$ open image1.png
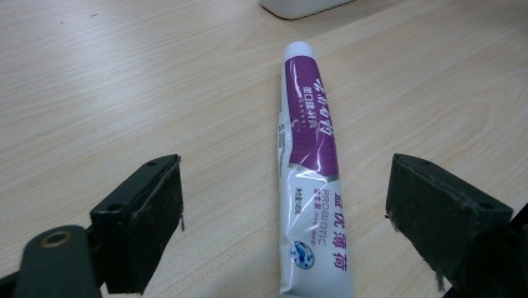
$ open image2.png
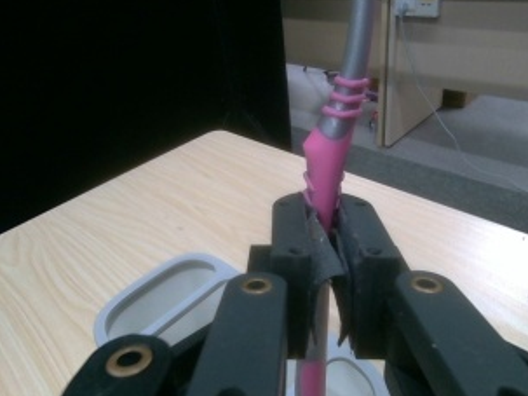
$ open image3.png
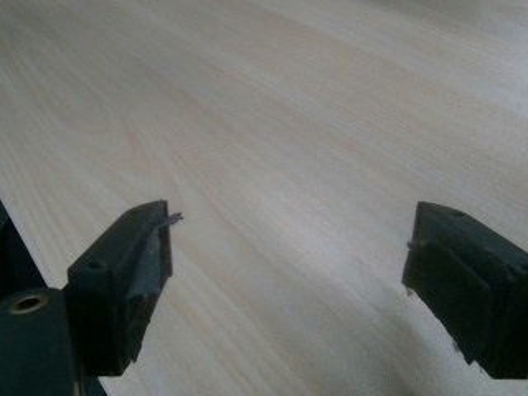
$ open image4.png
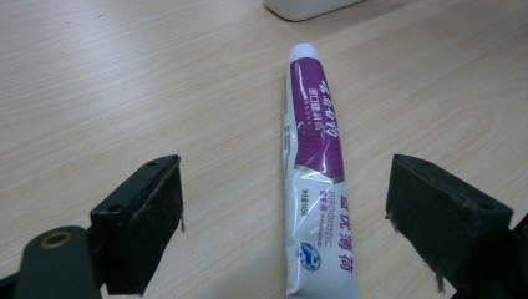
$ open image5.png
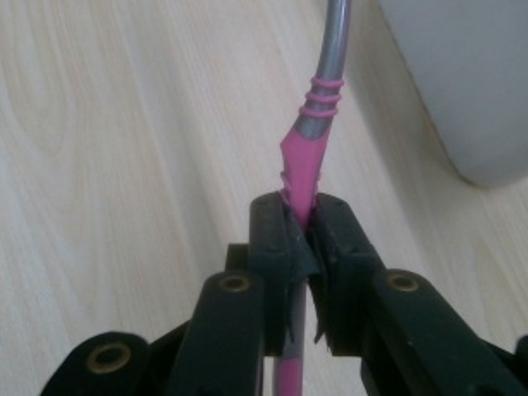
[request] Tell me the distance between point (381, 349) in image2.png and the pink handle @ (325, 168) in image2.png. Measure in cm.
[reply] 4.1 cm
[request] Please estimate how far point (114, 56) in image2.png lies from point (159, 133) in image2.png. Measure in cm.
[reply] 24.4 cm
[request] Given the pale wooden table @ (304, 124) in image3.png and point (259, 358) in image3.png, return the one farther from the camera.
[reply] the pale wooden table @ (304, 124) in image3.png
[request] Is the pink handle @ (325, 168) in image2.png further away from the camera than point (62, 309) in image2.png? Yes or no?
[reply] no
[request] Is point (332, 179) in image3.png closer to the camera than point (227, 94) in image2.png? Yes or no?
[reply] yes
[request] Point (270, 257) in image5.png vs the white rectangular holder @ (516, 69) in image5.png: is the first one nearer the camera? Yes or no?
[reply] yes
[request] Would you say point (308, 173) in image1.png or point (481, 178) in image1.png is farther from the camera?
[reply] point (481, 178) in image1.png
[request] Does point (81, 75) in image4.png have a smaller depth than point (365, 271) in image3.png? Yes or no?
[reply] no
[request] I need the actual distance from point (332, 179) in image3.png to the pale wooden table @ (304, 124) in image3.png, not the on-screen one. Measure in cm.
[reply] 3.4 cm
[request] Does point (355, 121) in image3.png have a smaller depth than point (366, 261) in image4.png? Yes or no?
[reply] no
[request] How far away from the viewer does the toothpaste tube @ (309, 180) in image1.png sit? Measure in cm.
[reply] 14.7 cm
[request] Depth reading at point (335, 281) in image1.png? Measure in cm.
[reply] 12.3 cm
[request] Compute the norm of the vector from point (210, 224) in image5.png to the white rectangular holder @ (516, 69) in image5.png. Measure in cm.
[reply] 14.5 cm
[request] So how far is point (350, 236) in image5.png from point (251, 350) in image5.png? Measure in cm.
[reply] 3.5 cm
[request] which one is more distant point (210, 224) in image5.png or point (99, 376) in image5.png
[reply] point (210, 224) in image5.png
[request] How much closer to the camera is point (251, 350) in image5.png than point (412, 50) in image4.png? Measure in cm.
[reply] 22.4 cm
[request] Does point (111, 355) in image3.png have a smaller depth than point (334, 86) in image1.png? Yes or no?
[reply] yes
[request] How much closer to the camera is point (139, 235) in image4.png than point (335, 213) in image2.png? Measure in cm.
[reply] 2.9 cm
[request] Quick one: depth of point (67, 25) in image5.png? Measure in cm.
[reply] 19.6 cm
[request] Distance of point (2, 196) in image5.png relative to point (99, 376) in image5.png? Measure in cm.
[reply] 16.0 cm
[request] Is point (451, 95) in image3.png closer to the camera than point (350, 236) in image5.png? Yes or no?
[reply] no
